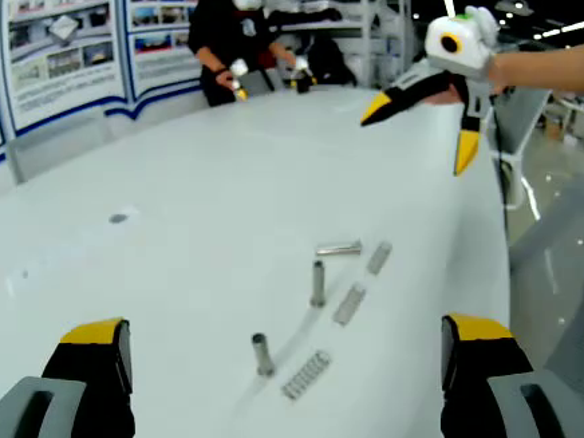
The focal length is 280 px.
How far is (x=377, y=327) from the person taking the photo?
267mm

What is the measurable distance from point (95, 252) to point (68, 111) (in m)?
1.82

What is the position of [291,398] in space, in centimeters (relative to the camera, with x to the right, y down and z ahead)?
(0.1, 15.4, 20.8)

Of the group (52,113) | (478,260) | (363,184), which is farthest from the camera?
(52,113)

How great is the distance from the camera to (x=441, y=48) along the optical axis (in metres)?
0.24

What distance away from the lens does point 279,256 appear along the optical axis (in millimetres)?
365

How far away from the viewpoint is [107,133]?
0.85m

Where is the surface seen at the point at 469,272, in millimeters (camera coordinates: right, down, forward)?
(229, 75, 313)

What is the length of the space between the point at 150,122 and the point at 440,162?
2209 mm

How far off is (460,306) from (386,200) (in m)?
0.24

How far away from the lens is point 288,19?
6.808ft

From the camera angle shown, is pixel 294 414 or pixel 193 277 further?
pixel 193 277

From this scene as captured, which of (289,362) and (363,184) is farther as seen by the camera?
(363,184)

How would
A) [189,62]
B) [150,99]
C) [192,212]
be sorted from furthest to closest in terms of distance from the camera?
[189,62] → [150,99] → [192,212]

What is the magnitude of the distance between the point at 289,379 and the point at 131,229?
1.143 feet

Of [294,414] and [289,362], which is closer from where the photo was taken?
[294,414]

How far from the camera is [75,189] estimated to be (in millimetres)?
556

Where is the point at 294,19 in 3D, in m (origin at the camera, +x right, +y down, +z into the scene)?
(0.034, -1.750, 2.058)

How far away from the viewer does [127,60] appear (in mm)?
1661

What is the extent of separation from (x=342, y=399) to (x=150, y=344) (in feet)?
0.63

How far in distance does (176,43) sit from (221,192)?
220.2 centimetres

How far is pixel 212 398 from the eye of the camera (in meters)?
0.20

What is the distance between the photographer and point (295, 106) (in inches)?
46.27
